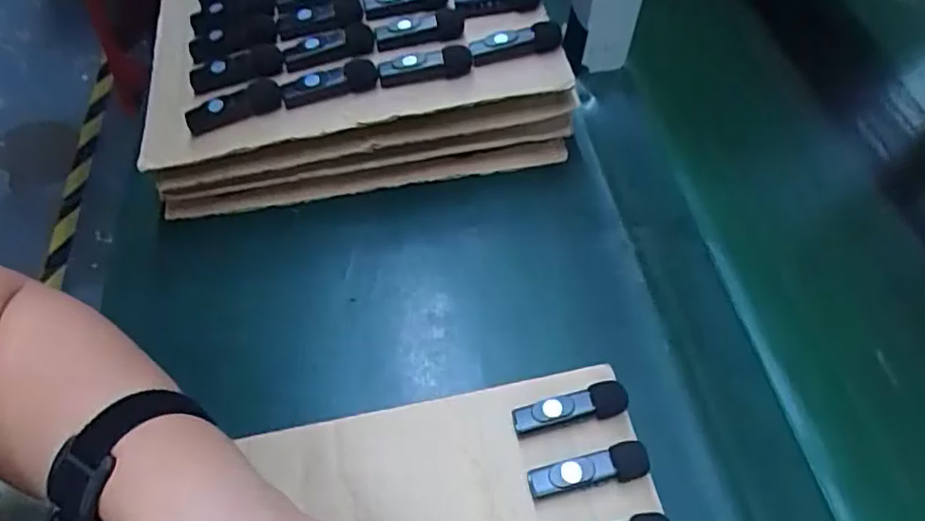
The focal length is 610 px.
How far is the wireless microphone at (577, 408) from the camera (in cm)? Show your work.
Opposite edges: (512, 418), (627, 395)
Real span across the line of sight: about 6.6 cm
Span in the image = sqrt((627 - 512)^2 + (418 - 395)^2) = 117 px
Distance = focal length * real span / span in the image = 610 * 6.6 / 117 = 34.4 cm
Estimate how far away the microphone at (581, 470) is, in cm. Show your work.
Opposite edges: (528, 487), (647, 454)
Real span across the line of sight: about 6.5 cm
Span in the image = sqrt((647 - 528)^2 + (487 - 454)^2) = 123 px
Distance = focal length * real span / span in the image = 610 * 6.5 / 123 = 32.2 cm
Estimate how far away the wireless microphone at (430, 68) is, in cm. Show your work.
Opposite edges: (378, 75), (472, 58)
Real span across the line of sight: about 6.6 cm
Span in the image = sqrt((472 - 378)^2 + (75 - 58)^2) = 96 px
Distance = focal length * real span / span in the image = 610 * 6.6 / 96 = 41.9 cm
